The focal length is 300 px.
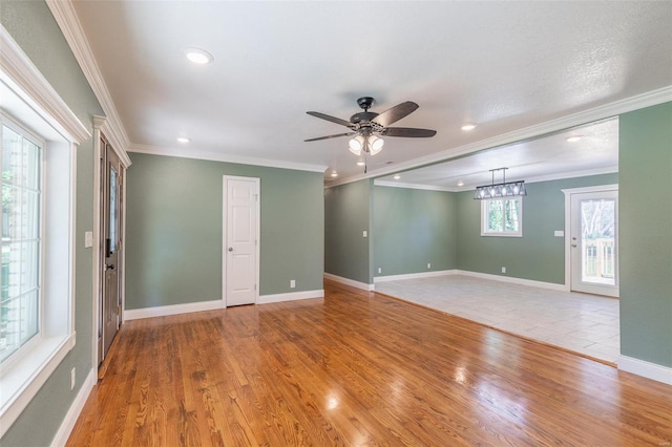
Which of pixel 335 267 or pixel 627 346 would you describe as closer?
pixel 627 346

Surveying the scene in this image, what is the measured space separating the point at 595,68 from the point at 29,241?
383 centimetres

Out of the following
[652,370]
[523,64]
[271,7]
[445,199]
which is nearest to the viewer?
[271,7]

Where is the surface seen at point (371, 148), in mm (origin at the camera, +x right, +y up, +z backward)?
(324, 690, -2781)

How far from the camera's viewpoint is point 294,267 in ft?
17.9

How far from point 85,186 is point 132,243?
2380 mm

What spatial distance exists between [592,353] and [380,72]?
3538 mm

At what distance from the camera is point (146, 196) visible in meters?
4.34

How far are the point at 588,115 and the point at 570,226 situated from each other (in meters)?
4.08

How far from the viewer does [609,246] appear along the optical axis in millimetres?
5766

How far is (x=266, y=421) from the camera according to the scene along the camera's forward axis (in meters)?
2.04

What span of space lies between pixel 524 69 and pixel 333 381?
2868 mm

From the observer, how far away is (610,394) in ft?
7.82

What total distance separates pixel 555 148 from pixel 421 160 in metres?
1.83

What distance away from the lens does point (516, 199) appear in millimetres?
7148

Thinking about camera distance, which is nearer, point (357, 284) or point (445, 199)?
point (357, 284)

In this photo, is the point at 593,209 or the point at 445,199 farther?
the point at 445,199

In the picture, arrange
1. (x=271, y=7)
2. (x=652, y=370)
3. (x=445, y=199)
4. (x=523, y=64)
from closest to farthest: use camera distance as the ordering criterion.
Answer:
1. (x=271, y=7)
2. (x=523, y=64)
3. (x=652, y=370)
4. (x=445, y=199)

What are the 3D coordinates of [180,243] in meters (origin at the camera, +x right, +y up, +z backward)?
(-2.34, -0.31, -4.54)

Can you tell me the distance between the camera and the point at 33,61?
1.32m

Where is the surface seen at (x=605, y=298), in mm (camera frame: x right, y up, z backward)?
(4958, -1382, -5566)

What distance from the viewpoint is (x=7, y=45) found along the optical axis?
102cm

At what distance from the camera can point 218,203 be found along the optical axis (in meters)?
4.84
